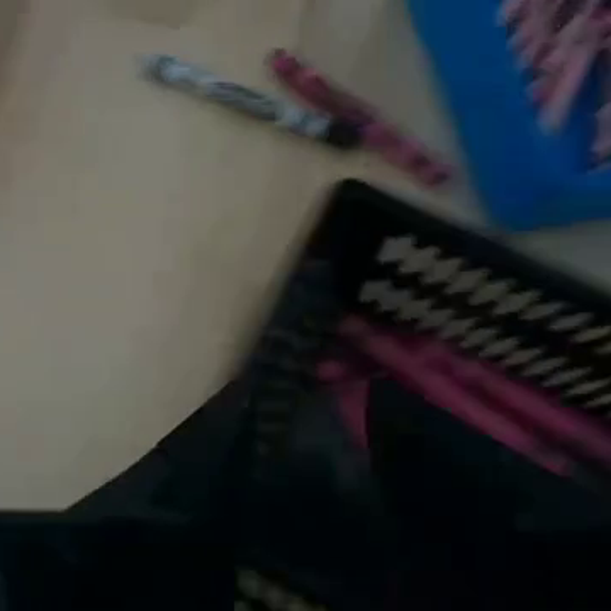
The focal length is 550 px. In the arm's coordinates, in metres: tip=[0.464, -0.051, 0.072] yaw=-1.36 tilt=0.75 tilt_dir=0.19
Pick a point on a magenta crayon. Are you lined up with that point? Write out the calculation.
Magenta crayon: at (372, 131)
Spot straight below the gripper: (292, 456)
Offset right in the image: about 0.032 m
Offset up in the image: about 0.119 m
Image right, in the arm's axes = (cos(yaw), sin(yaw)) = (cos(-1.36), sin(-1.36)) = (0.209, -0.978)
Image up, in the arm's axes = (-sin(yaw), cos(yaw)) = (0.978, 0.209)
Move = offset right * image right + offset up * image up = 0.032 * (0.209, -0.978) + 0.119 * (0.978, 0.209) = (0.123, -0.006) m
New position = tip + move = (0.464, -0.051) + (0.123, -0.006) = (0.587, -0.057) m
Length of the move = sqrt(0.123^2 + (-0.006)^2) = 0.123 m
Lined up (within 0.02 m)? 0.123 >= 0.02, so no
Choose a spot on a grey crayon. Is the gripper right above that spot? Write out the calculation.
Grey crayon: at (226, 97)
Spot straight below the gripper: (292, 456)
Offset right in the image: about -0.024 m
Offset up in the image: about 0.134 m
Image right, in the arm's axes = (cos(yaw), sin(yaw)) = (cos(-1.36), sin(-1.36)) = (0.209, -0.978)
Image up, in the arm's axes = (-sin(yaw), cos(yaw)) = (0.978, 0.209)
Move = offset right * image right + offset up * image up = -0.024 * (0.209, -0.978) + 0.134 * (0.978, 0.209) = (0.126, 0.051) m
New position = tip + move = (0.464, -0.051) + (0.126, 0.051) = (0.590, 0.000) m
Length of the move = sqrt(0.126^2 + 0.051^2) = 0.136 m
Lined up (within 0.02 m)? 0.136 >= 0.02, so no
